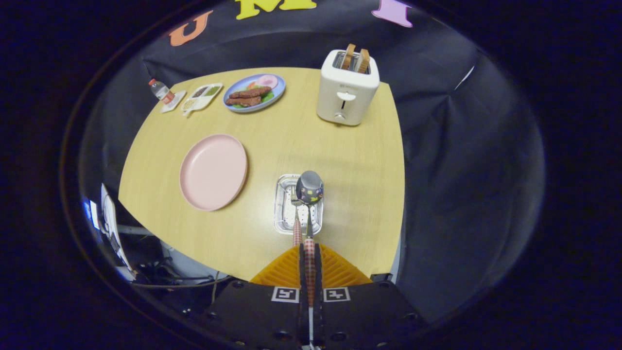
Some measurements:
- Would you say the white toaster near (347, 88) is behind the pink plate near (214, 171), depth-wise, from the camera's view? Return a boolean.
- False
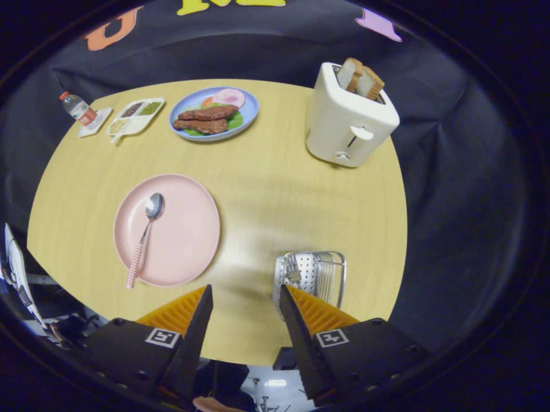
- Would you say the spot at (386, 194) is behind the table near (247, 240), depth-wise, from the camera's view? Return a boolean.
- True
